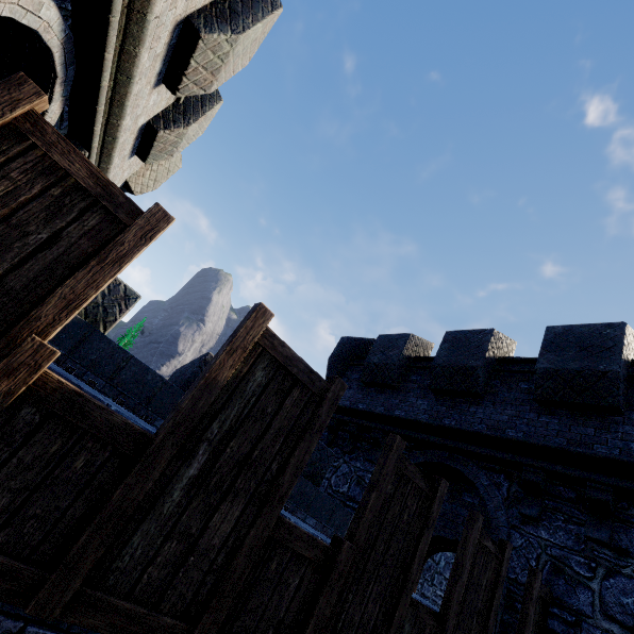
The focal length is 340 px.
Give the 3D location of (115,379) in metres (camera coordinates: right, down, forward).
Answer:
(-3.25, 1.02, 5.41)

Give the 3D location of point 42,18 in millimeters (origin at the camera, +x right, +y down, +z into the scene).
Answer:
(-2664, -2879, 3279)

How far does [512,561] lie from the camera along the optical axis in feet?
20.0

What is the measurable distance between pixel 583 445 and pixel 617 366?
1.55 meters

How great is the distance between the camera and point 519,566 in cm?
599

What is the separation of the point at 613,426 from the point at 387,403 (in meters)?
5.07

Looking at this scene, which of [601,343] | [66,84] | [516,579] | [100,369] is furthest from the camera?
[601,343]

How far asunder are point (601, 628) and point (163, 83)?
10606mm

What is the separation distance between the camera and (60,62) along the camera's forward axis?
156 inches

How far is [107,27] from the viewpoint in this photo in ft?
11.8

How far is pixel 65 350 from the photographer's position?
16.6 ft

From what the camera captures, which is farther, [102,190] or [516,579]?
[516,579]

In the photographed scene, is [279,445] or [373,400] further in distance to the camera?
[373,400]

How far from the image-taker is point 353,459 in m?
10.1

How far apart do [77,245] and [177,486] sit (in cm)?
168

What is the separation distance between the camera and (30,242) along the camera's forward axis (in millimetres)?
1916

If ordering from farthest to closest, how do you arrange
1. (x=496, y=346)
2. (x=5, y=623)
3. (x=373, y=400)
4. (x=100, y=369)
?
(x=373, y=400) → (x=496, y=346) → (x=100, y=369) → (x=5, y=623)

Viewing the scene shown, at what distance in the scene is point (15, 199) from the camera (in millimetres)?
1893

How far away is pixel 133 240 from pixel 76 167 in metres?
0.52

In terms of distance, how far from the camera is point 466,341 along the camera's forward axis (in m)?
8.98

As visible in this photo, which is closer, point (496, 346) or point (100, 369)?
point (100, 369)

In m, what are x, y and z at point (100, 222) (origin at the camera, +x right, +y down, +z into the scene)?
(-1.37, -0.59, 2.14)

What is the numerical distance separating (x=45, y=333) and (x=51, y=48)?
377cm
